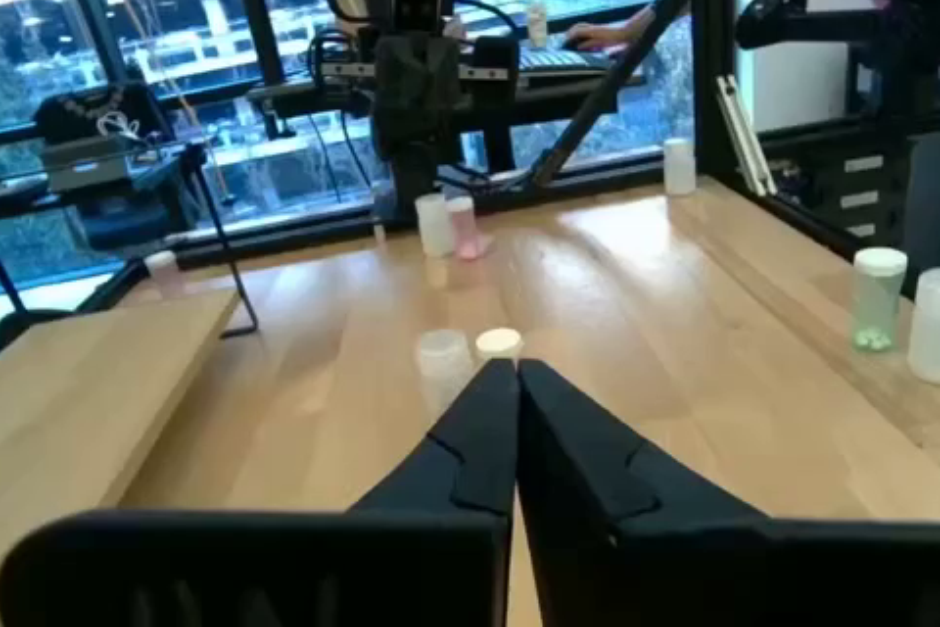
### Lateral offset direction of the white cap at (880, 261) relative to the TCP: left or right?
right

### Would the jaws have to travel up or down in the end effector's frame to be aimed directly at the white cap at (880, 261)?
down

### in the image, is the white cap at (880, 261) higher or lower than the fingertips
higher

